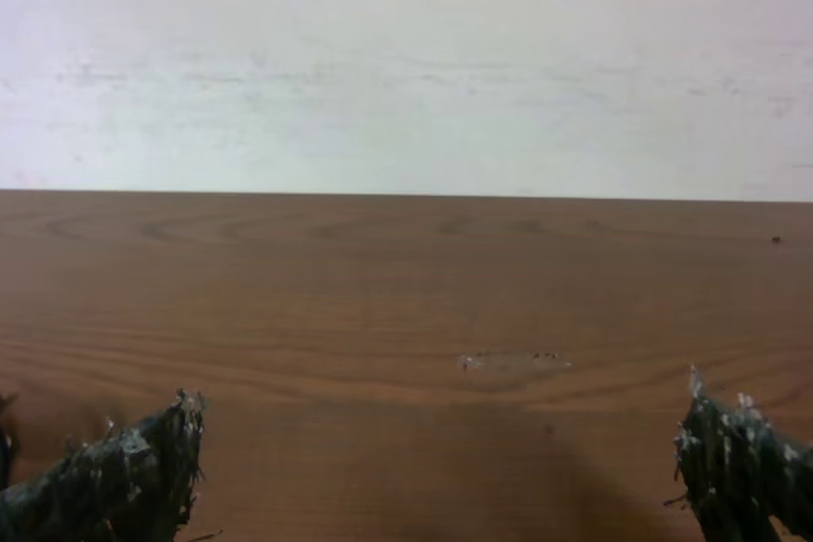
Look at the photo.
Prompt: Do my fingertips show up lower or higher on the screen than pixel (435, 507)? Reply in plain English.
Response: In the photo, the fingertips appear higher than pixel (435, 507).

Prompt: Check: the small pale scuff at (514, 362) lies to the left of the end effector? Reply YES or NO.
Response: NO

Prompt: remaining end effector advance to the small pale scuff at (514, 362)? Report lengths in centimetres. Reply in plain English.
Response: Moving straight along its axis, the tool tip reaches the level of the small pale scuff at (514, 362) after 22.6cm.

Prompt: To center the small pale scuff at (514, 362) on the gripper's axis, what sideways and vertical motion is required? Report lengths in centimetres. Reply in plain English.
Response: To line the gripper up with the small pale scuff at (514, 362) in its own frame, it should move 6.3cm right and 13.9cm down.

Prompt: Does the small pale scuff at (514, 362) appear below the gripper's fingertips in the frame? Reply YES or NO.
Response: NO.

